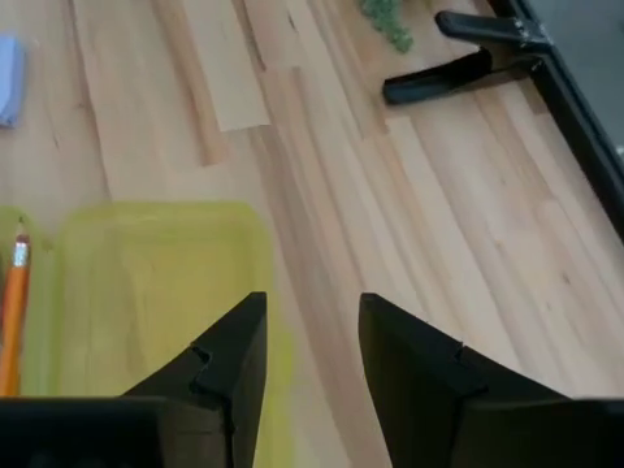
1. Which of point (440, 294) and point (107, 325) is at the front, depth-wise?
Point (107, 325).
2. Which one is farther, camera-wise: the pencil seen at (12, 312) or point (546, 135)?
Point (546, 135).
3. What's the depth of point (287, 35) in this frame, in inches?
15.9 in.
